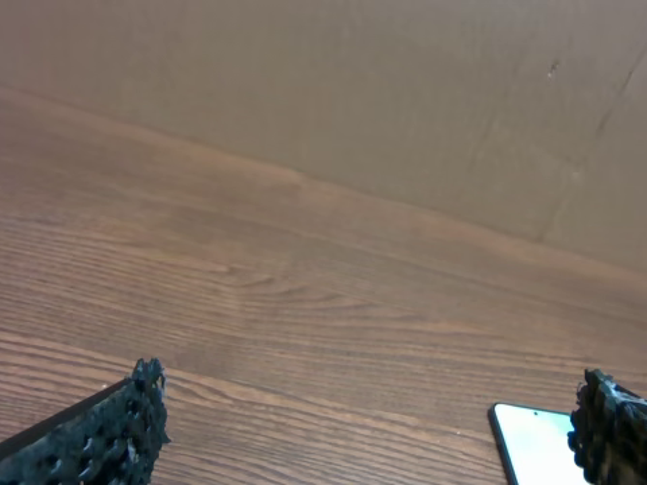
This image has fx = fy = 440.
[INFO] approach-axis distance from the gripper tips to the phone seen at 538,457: 13.6 centimeters.
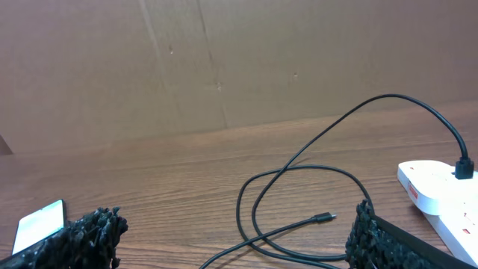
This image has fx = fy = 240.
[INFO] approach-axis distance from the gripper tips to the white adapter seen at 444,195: 13.0 centimeters.
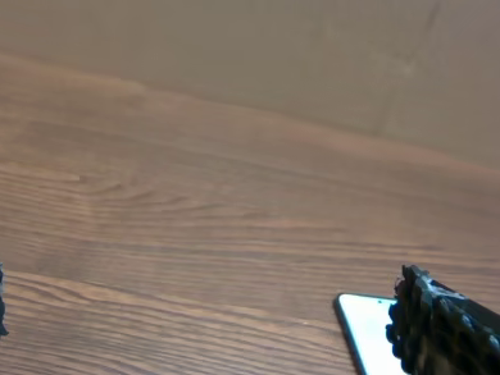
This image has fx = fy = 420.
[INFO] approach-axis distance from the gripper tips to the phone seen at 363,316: 15.6 centimeters.
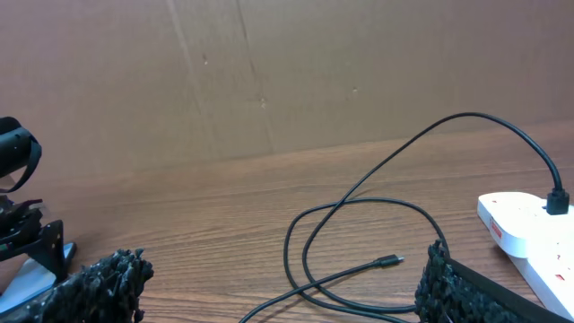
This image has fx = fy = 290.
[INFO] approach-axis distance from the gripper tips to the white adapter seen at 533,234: 13.0 centimeters.
